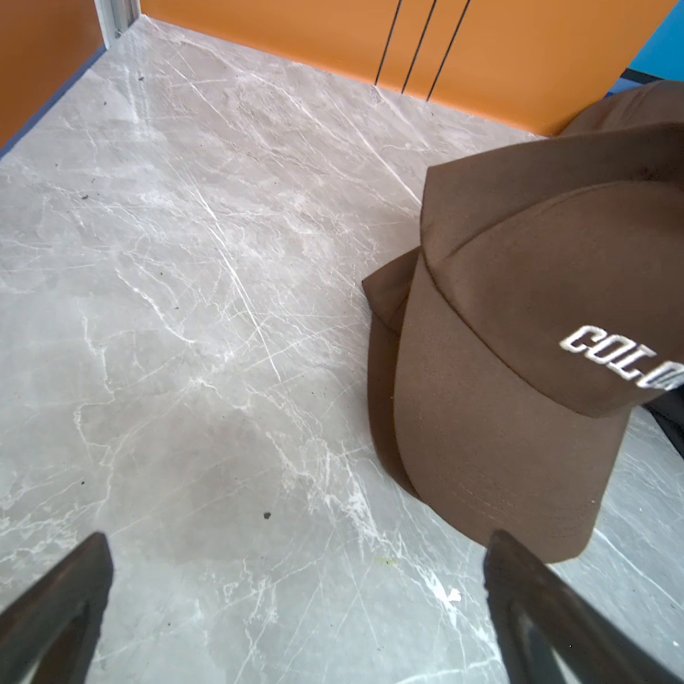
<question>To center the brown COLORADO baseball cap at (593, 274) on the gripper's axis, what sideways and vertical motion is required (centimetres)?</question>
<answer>To line the gripper up with the brown COLORADO baseball cap at (593, 274) in its own frame, it should move 13.3 centimetres to the right and 3.3 centimetres up.</answer>
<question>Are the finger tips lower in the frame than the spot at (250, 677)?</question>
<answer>No.</answer>
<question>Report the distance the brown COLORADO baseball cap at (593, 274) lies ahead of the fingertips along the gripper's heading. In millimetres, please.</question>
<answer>About 105 millimetres along the axis.</answer>
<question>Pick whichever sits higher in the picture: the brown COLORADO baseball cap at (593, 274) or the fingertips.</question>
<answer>In the picture, the brown COLORADO baseball cap at (593, 274) appears higher than the fingertips.</answer>
